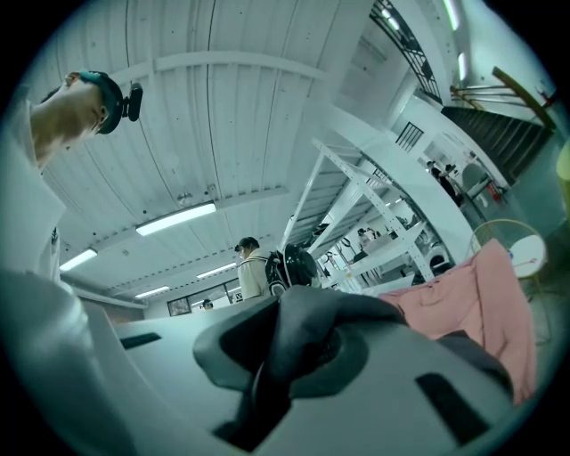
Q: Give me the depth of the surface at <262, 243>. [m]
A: About 4.010 m
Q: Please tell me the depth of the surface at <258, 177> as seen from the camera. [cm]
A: About 216.1 cm
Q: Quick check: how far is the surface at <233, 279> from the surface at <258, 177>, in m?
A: About 4.313 m
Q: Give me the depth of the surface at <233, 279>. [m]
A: About 4.940 m
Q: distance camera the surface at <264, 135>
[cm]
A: About 160.7 cm
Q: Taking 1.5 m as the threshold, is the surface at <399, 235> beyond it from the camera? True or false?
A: False
